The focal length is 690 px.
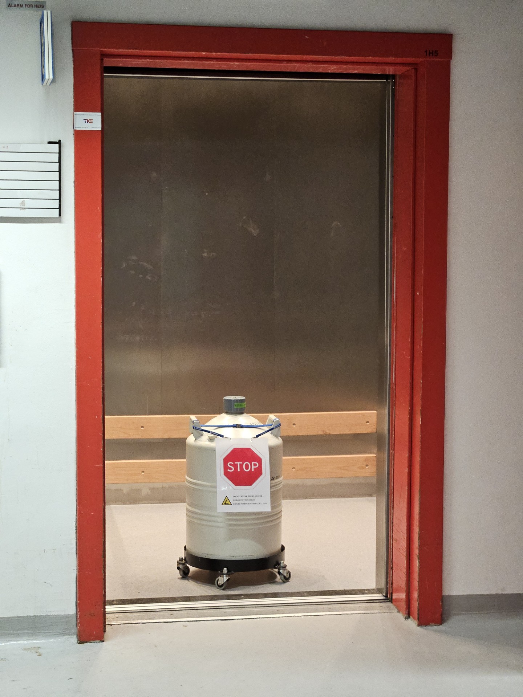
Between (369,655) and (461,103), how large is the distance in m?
2.24

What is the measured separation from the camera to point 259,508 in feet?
10.4

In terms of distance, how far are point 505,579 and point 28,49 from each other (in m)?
2.92

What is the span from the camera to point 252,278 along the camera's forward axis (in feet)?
15.1

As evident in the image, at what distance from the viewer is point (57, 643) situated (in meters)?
2.71

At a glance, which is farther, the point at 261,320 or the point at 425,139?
the point at 261,320

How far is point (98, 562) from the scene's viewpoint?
274 centimetres

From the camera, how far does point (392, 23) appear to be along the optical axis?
9.20 feet

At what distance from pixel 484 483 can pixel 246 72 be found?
2067mm

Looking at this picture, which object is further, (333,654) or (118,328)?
(118,328)

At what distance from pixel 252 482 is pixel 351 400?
1696mm

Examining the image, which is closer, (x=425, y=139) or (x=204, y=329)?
(x=425, y=139)

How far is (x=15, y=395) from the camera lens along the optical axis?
2.70 m

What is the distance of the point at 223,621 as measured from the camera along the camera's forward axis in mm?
2928

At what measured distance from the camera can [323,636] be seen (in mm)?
2793

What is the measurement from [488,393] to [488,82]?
1302mm

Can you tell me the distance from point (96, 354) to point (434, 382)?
1.39 metres

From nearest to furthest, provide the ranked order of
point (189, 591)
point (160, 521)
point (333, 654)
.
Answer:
point (333, 654)
point (189, 591)
point (160, 521)

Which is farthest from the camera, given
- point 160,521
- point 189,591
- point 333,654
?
point 160,521

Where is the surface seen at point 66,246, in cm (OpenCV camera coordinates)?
(-76, -40, 268)

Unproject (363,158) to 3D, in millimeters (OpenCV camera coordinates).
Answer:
(704, -1319, 4777)

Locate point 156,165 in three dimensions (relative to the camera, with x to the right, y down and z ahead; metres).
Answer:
(-0.69, -1.21, 4.54)

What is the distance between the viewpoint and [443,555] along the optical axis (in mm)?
2938
